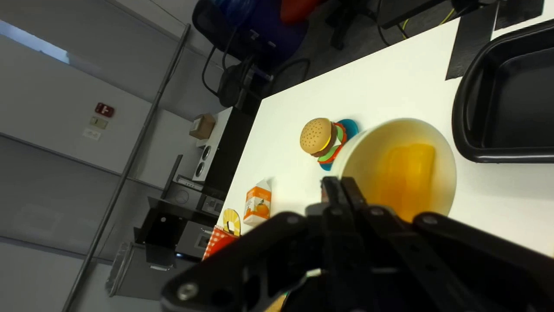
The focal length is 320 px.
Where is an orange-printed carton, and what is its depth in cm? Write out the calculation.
Location: (258, 195)
Endpoints: (246, 201), (270, 204)
Span in the image = √((270 - 246)² + (204 - 201)²) = 24 px
Physical span ≈ 5.1 cm
Distance from the camera = focal length × physical span / span in the image = 320 × 5.1 / 24 = 68.0 cm
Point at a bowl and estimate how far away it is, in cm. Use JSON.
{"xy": [407, 131], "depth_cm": 19.5}
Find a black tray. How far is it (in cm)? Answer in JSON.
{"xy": [503, 112], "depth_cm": 35.3}
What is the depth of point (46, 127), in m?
2.25
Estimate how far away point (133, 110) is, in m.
2.56
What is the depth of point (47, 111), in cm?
226.2
